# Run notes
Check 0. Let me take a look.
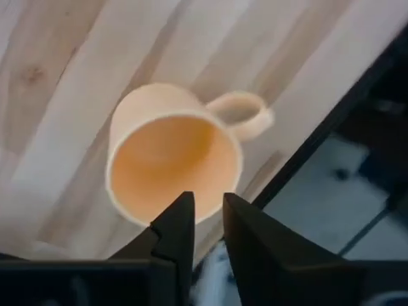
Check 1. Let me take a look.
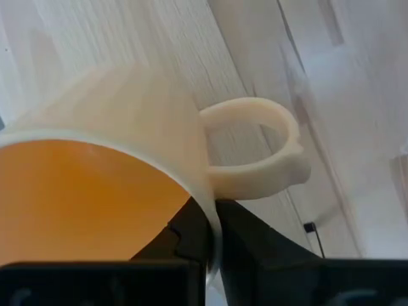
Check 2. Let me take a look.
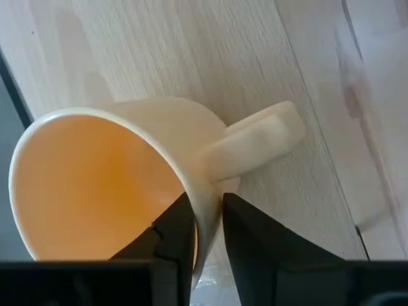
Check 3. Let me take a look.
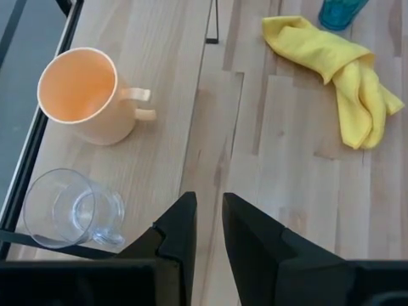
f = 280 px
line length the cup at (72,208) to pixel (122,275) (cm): 32.8
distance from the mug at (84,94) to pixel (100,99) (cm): 2.0
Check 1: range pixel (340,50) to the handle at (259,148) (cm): 18.0
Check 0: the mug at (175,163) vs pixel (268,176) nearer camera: mug at (175,163)
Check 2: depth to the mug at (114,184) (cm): 15.4
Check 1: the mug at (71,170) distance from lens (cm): 13.7
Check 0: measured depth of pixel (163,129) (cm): 24.4
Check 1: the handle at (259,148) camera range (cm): 18.0
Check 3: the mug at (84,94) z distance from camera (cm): 30.9
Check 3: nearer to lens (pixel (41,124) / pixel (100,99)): pixel (100,99)
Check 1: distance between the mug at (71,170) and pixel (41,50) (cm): 12.1
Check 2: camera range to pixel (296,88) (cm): 15.0
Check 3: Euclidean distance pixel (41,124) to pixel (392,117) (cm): 63.0
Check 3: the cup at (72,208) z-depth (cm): 32.2
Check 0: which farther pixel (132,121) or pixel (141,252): pixel (132,121)
